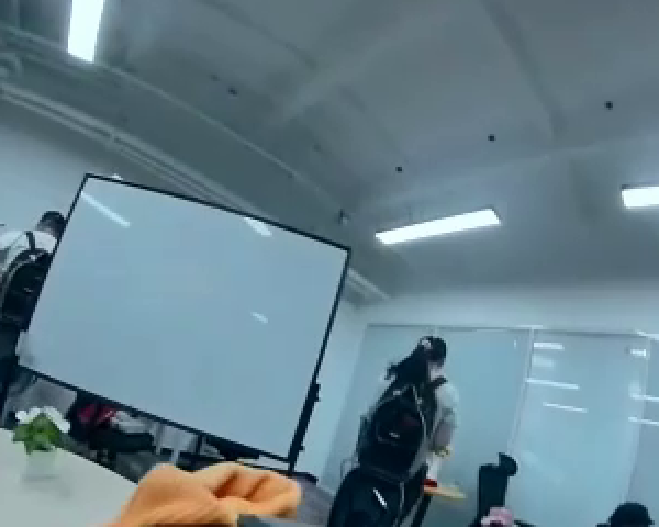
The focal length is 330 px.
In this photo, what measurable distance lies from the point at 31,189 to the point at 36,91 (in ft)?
3.177

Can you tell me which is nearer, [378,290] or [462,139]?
[462,139]

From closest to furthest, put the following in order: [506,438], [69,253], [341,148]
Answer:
1. [69,253]
2. [506,438]
3. [341,148]

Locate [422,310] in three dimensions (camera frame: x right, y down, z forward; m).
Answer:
(1.162, 0.549, 4.190)

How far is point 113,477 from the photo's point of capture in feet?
1.807

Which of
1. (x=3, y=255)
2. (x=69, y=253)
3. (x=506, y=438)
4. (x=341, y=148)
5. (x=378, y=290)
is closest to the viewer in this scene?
(x=69, y=253)

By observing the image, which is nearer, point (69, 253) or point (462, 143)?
point (69, 253)

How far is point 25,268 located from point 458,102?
3.452m

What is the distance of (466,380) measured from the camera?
131.10 inches

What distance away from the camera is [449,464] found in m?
2.901

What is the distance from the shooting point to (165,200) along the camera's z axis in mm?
1277

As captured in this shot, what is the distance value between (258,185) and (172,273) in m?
2.825

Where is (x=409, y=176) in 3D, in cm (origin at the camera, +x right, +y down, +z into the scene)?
(89.5, -97.0, 389.3)

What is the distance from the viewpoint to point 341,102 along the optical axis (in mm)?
3247

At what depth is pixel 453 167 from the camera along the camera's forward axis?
347.9 cm

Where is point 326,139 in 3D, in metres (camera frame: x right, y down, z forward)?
(-0.004, -1.346, 3.729)

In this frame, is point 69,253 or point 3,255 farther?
point 3,255

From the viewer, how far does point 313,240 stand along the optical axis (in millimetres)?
1391

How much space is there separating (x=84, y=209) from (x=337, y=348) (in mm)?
3689

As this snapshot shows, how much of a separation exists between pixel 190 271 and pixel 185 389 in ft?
1.514

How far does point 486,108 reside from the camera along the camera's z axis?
287.9cm

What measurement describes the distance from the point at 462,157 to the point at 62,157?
390.9 cm

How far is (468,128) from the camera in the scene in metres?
3.124
